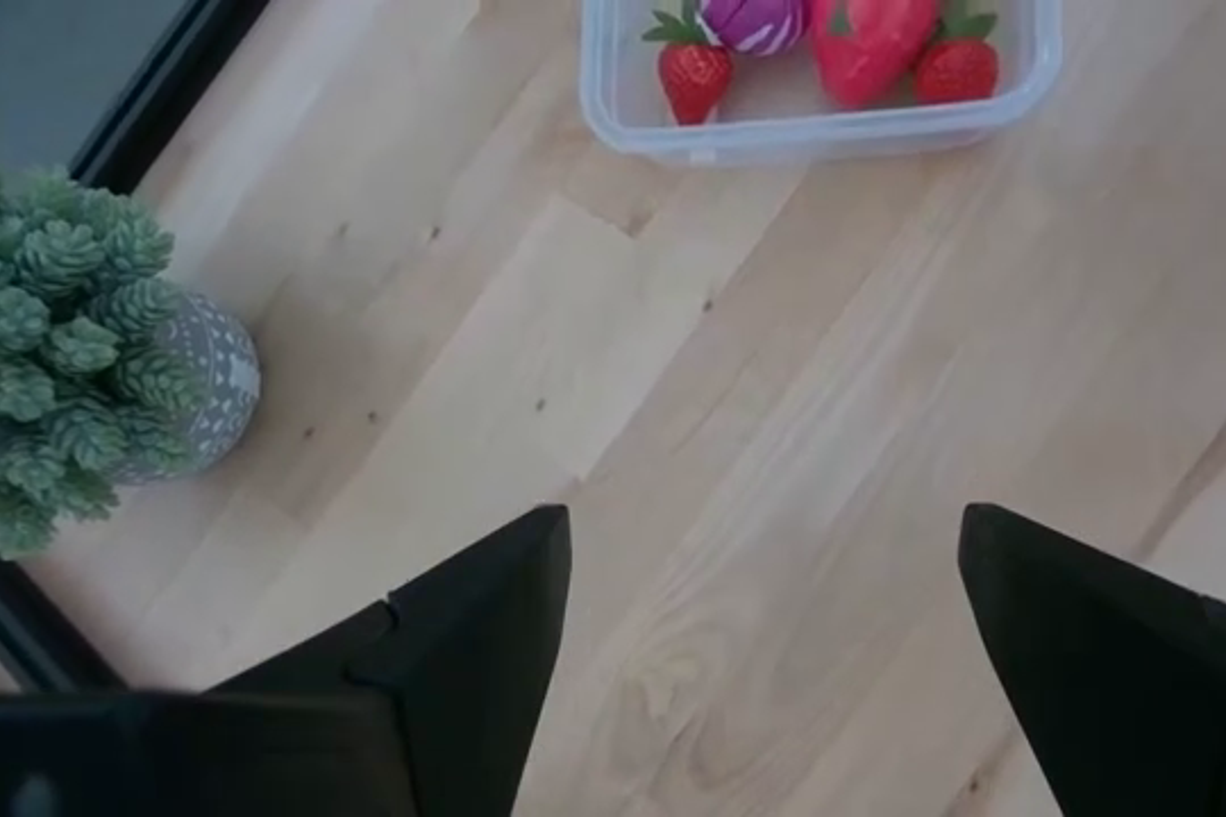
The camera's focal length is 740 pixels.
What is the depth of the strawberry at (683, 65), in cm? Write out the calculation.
Real size ≈ 2.7 cm
Edge pixels: (660, 75), (721, 50)
Apparent size = √((721 - 660)² + (75 - 50)²) = 66 px
Distance = focal length · real size / apparent size = 740 · 2.7 / 66 = 30.3 cm
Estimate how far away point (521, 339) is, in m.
0.331
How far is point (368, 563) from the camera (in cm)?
33.0
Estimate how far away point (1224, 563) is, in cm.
26.2
